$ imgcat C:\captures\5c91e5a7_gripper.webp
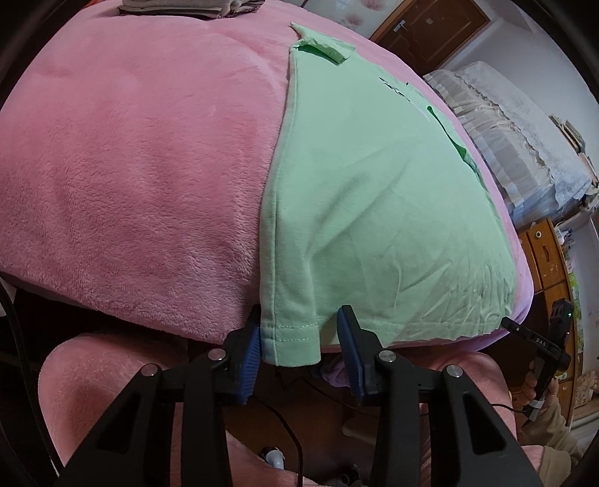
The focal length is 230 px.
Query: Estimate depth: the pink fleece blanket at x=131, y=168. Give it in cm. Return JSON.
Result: {"result_cm": 7.7}
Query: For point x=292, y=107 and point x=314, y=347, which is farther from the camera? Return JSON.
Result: {"result": "point x=292, y=107"}
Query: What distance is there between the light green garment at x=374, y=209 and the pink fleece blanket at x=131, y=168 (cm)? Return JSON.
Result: {"result_cm": 13.3}
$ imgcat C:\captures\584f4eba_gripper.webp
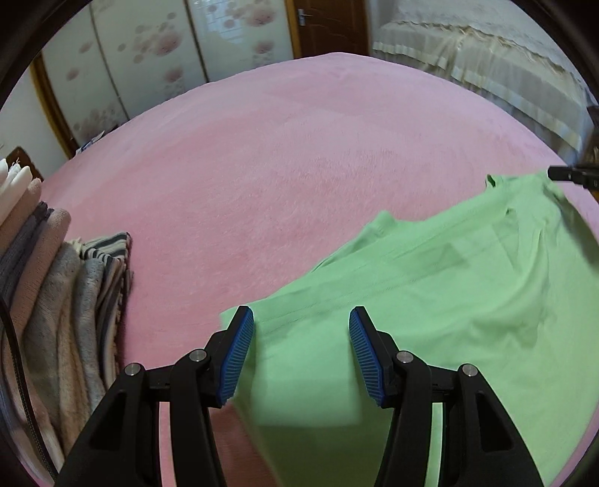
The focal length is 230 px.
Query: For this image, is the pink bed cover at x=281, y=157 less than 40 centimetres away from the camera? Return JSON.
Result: {"result": true}
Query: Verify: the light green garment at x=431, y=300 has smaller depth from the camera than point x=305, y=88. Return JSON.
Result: {"result": true}
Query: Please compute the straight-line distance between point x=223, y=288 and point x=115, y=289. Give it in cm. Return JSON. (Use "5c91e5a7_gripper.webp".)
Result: {"result_cm": 5.1}
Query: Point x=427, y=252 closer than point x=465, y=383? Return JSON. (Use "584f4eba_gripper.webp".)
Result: {"result": false}
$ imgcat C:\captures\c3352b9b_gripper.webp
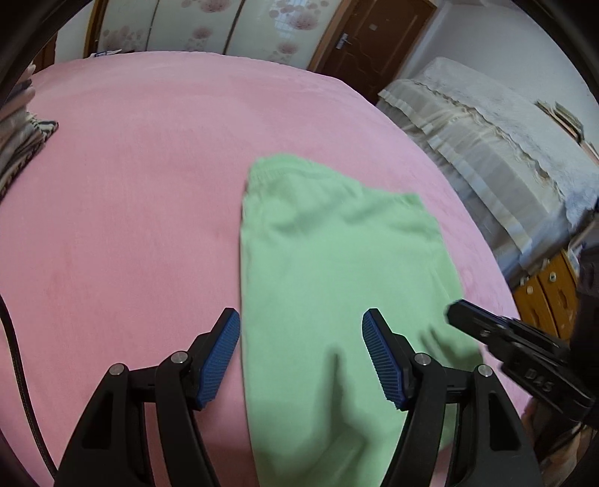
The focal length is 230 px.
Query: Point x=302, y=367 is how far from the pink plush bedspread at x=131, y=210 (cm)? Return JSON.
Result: {"result_cm": 18.4}
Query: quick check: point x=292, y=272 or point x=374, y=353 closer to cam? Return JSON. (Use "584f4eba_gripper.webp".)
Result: {"result": "point x=374, y=353"}
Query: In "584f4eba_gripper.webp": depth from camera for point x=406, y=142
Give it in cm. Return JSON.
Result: {"result_cm": 24.9}
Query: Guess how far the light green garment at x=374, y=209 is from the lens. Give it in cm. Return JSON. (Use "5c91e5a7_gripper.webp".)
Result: {"result_cm": 13.3}
